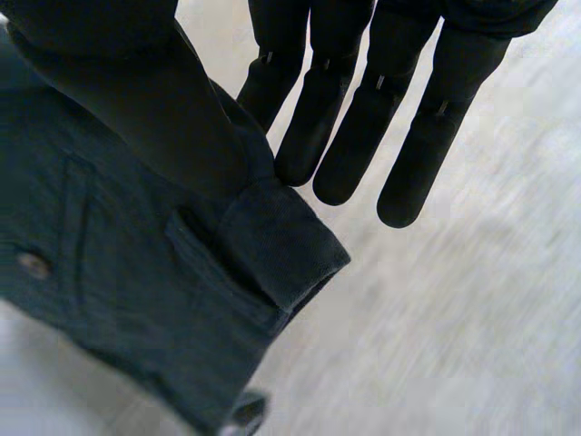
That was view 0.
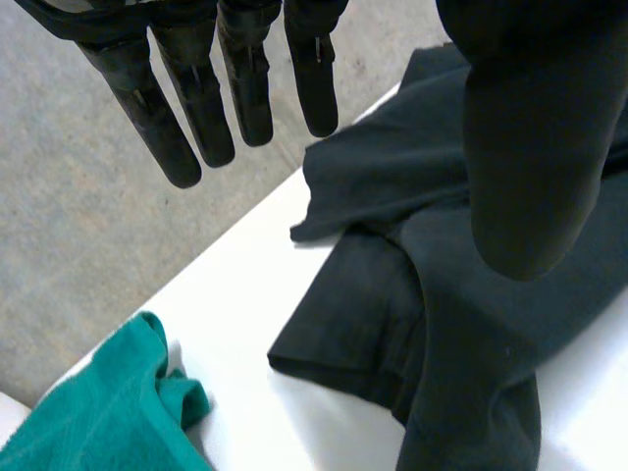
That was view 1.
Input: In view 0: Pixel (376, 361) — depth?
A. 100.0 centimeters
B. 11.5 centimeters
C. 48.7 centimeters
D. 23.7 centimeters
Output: C
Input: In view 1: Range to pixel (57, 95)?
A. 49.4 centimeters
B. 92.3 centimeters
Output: A
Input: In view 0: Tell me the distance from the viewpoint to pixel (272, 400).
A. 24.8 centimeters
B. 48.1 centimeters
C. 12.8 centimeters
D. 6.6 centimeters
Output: B
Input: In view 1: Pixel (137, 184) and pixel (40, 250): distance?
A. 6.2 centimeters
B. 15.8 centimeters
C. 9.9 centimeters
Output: B
